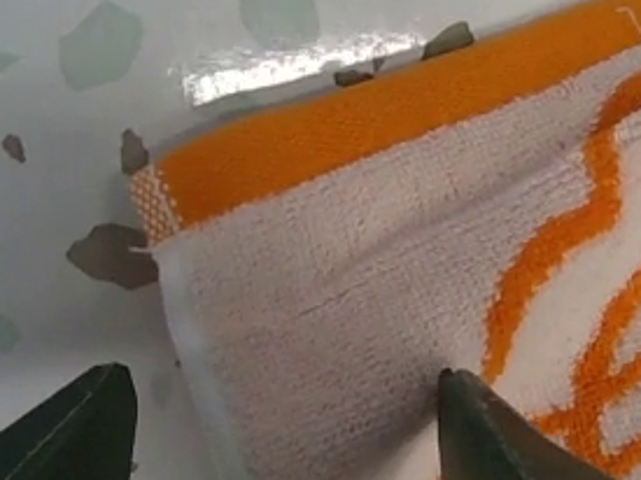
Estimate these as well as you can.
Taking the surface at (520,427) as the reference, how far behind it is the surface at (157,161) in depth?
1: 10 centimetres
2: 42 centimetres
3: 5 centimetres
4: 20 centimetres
3
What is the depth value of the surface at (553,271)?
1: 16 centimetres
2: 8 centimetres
1
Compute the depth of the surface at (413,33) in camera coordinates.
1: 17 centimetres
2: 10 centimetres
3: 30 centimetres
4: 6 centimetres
1
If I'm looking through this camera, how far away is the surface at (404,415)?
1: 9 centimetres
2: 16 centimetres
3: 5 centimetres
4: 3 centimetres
2
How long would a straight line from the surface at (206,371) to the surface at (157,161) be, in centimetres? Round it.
4 centimetres
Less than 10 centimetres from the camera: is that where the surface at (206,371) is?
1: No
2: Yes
1
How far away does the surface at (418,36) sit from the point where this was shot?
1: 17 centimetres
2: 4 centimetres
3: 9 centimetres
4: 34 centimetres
1
